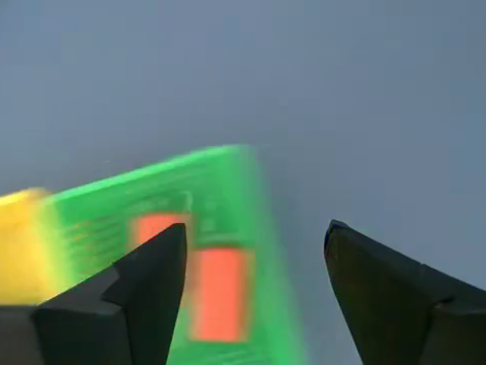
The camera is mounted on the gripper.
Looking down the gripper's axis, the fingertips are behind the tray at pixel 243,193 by 116 millimetres.
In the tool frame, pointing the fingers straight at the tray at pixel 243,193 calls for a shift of 2 millimetres to the right and 27 millimetres down.
